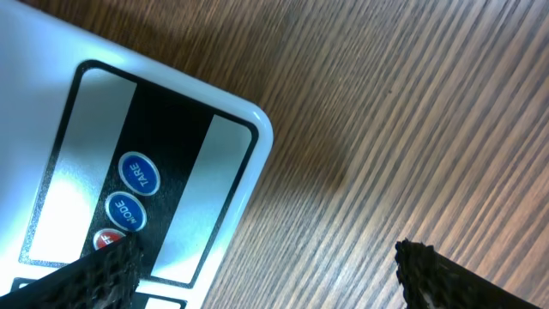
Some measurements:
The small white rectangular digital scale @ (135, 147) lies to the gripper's left.
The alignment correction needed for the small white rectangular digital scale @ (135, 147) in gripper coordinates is 4.2 centimetres to the left and 3.7 centimetres up.
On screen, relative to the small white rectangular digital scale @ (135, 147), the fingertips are lower.
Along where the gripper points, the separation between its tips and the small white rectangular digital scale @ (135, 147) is 0.7 centimetres.
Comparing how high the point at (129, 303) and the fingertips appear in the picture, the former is lower.
